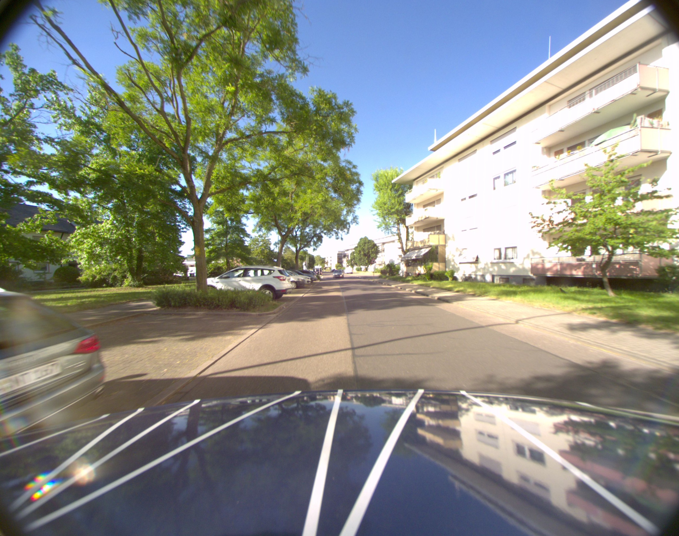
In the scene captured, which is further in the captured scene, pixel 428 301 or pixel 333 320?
pixel 428 301

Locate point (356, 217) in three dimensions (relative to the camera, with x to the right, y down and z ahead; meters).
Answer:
(1.17, -4.08, 18.18)

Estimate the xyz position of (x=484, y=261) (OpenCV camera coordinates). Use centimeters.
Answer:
(1179, -73, 1958)

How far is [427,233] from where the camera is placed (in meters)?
26.9

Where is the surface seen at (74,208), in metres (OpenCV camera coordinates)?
(-14.28, -3.32, 12.78)

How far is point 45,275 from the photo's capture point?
1021 inches

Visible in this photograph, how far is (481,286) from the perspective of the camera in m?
15.2

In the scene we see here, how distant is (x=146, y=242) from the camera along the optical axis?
1781 cm

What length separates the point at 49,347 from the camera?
2136 mm

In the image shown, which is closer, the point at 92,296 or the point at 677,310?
the point at 677,310

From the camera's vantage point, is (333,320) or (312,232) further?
(312,232)

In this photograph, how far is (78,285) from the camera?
83.4ft

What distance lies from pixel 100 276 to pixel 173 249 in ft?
27.4

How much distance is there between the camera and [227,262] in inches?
1346

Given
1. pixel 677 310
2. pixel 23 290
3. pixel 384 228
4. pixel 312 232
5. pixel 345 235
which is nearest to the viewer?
pixel 677 310

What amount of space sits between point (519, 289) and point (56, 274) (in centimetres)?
4408

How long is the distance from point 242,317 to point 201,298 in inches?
73.4

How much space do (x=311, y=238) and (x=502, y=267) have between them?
24273 mm

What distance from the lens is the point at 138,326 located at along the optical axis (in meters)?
7.10

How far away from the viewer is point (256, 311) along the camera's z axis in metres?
8.64

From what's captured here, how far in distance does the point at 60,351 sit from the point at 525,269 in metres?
21.0

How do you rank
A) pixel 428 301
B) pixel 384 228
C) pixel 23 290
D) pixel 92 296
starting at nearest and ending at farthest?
pixel 428 301
pixel 92 296
pixel 23 290
pixel 384 228

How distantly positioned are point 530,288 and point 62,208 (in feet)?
81.3
